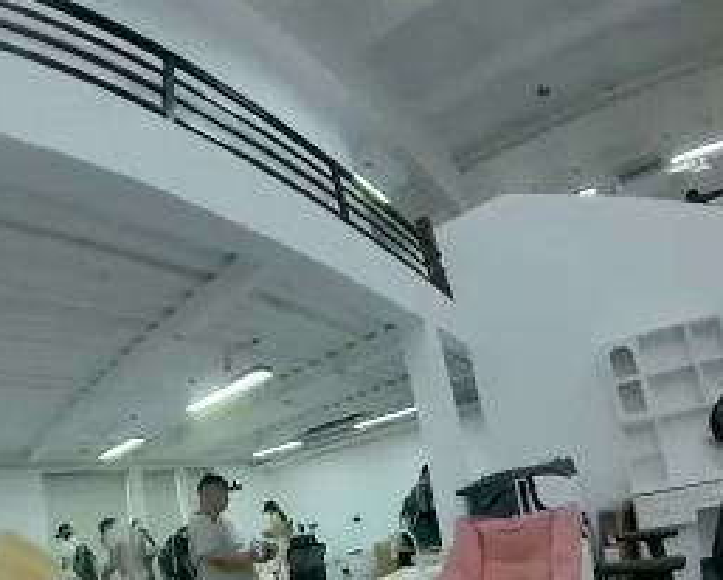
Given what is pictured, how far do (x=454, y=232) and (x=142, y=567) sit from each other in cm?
449.7

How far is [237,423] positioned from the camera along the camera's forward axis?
502.3cm

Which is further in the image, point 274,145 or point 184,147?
point 274,145

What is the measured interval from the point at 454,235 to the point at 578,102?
3863mm

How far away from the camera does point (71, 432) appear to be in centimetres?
391.4

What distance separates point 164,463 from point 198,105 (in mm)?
4265

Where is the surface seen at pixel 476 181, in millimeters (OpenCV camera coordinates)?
(1968, -1908, 7698)

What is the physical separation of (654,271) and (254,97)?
3.503 meters

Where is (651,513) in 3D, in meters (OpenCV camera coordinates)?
(1.988, 1.286, 2.304)

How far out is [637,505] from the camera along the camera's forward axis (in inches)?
93.33

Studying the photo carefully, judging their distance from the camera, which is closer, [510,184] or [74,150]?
[74,150]

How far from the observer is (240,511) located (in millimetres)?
4777

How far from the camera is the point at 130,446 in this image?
4324 mm

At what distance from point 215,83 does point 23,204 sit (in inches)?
59.36

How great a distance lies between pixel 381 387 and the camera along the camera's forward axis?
564.5 cm

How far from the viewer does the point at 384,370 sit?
5.174 m

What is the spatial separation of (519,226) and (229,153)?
9.816 feet

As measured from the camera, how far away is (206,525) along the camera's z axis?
224.4 cm

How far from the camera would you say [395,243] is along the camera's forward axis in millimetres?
4195

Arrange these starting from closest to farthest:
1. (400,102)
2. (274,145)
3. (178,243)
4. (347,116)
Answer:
(178,243), (274,145), (347,116), (400,102)

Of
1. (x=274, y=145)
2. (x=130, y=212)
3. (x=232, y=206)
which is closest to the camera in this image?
(x=130, y=212)

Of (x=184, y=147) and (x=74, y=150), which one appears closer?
(x=74, y=150)

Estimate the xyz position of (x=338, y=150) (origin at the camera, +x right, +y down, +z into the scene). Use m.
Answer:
(-0.204, -1.407, 4.481)
